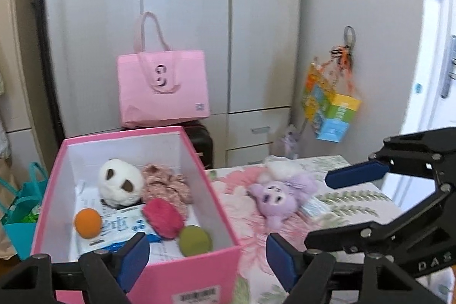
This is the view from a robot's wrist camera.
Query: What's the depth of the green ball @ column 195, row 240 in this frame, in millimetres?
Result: 366 mm
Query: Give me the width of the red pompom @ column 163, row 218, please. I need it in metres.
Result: 0.043 m
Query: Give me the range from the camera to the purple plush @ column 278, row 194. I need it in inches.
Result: 17.3 in
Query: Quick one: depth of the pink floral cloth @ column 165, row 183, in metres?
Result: 0.446 m
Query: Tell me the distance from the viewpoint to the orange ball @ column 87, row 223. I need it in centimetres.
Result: 35.7 cm
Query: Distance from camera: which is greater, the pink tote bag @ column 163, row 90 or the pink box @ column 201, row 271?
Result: the pink tote bag
